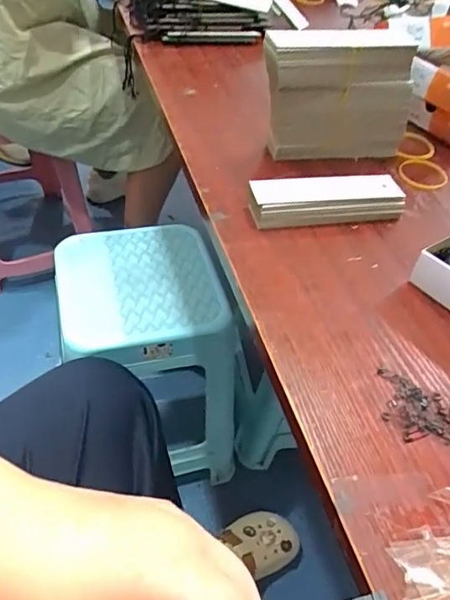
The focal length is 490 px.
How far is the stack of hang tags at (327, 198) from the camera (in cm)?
40.3
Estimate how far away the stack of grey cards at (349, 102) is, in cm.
43.8
